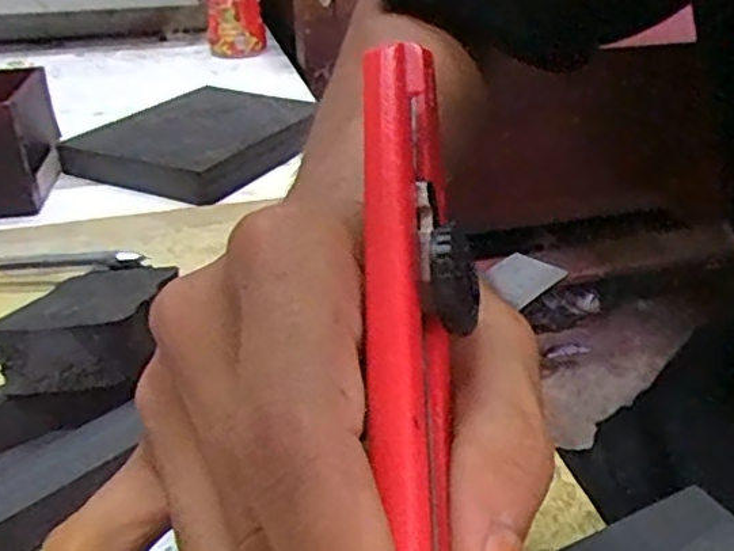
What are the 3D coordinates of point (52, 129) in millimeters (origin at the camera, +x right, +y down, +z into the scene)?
(-193, -89, 475)

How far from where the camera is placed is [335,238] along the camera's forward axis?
14.1 centimetres

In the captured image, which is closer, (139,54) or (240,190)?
(240,190)

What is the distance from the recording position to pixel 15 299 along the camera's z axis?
0.36m

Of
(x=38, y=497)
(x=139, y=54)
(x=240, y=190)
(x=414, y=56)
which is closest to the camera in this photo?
(x=414, y=56)

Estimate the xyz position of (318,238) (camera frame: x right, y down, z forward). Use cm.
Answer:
(-0.9, -0.7, 14.1)

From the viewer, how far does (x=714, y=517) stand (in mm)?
183

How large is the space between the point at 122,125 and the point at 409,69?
399 mm

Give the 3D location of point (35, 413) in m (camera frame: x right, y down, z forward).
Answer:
(-0.105, 0.044, 0.246)

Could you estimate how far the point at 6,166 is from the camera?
0.46 m

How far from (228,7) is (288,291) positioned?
678 millimetres

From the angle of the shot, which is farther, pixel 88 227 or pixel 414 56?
pixel 88 227

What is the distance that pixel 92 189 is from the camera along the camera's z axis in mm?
478

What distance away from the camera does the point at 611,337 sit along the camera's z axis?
1.039 feet

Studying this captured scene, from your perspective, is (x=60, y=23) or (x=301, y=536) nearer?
(x=301, y=536)

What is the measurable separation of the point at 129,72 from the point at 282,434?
78.3cm

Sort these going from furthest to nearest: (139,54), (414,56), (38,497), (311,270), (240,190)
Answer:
(139,54) > (240,190) > (38,497) > (414,56) > (311,270)

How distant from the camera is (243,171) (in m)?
0.46

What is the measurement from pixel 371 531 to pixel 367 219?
0.194ft

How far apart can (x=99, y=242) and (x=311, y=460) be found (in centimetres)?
32.3

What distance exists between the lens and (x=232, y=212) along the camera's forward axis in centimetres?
43.3

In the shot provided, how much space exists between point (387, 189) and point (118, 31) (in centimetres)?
86.3

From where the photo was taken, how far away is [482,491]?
13.6 cm
